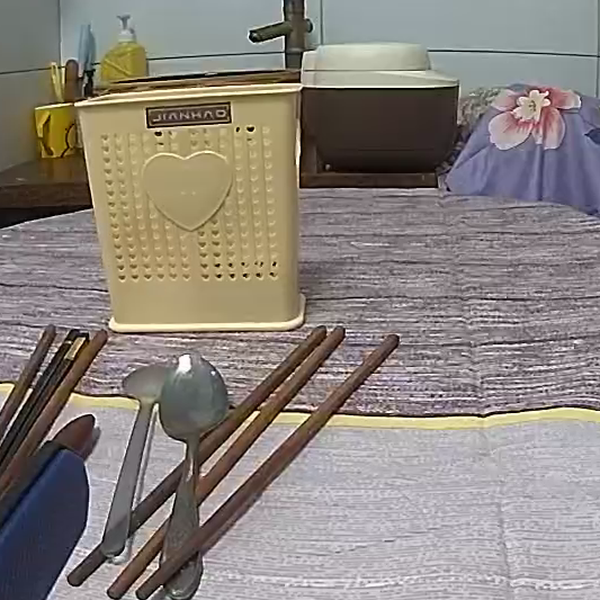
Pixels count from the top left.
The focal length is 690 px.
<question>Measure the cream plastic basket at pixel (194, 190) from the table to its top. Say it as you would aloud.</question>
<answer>fifteen centimetres</answer>
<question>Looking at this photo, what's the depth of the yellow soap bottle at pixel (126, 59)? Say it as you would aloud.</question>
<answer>one hundred thirty-six centimetres</answer>
